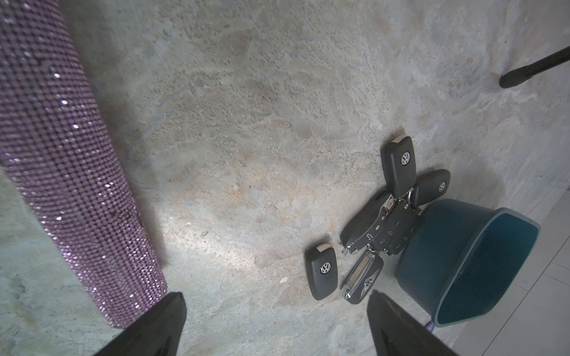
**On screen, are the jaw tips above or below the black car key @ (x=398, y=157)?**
The jaw tips appear below the black car key @ (x=398, y=157) in the 2D image.

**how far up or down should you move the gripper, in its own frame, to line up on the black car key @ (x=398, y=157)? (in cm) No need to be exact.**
The gripper should go 2cm up.

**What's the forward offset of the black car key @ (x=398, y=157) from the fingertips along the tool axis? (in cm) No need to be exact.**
The black car key @ (x=398, y=157): 13cm.

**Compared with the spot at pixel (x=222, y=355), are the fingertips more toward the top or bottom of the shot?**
The fingertips are closer to the top edge than the spot at pixel (x=222, y=355).

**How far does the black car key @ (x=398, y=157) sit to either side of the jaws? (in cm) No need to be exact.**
Looks like 12cm to the right.

